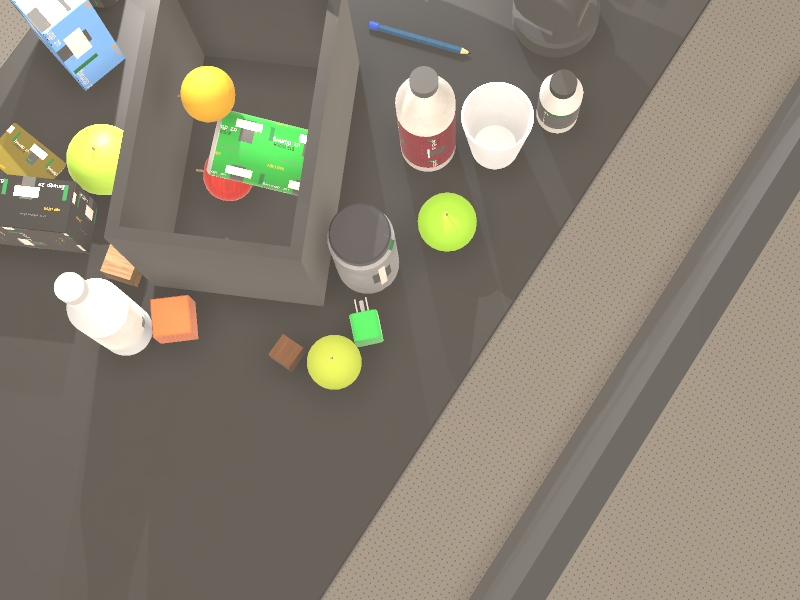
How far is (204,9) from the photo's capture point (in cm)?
143.0

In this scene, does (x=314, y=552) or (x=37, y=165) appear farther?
(x=37, y=165)

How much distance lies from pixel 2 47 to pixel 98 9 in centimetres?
106.5

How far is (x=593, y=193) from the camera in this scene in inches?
95.98

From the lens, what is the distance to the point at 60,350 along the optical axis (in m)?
1.501

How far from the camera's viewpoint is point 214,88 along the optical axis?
136.7 centimetres

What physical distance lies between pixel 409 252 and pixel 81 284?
0.400 metres

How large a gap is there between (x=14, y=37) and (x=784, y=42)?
1.494 m

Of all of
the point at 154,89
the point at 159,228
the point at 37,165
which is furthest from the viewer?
the point at 37,165

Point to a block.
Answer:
(287, 352)

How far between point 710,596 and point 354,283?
1.152 meters

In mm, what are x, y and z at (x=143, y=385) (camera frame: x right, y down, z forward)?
(-294, 98, 1489)

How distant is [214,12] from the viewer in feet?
4.706

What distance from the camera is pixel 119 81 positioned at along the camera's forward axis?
156.7cm

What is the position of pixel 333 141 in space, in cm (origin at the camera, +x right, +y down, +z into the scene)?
(-7.2, -17.2, 141.3)

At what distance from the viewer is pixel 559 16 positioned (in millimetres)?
1447

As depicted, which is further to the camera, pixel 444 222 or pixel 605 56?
pixel 605 56

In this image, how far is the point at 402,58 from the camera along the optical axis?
1.558 meters
